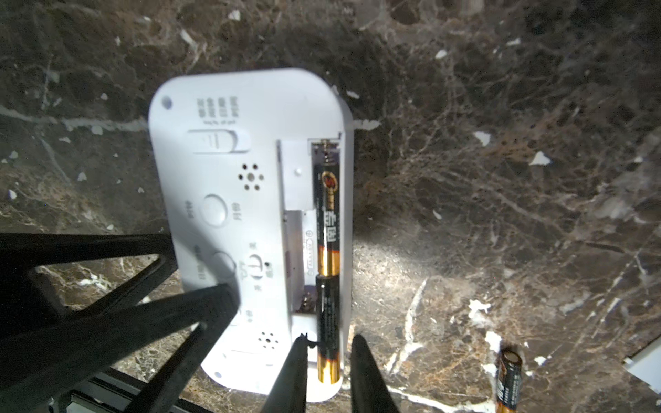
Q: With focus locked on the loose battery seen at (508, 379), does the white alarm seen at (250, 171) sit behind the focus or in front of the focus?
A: In front of the focus
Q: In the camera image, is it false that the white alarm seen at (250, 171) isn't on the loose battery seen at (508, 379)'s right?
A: No
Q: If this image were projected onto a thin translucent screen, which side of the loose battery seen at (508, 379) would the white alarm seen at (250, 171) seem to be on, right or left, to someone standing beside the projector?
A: Left
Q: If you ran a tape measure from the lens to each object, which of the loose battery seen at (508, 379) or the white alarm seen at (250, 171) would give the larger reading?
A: The loose battery
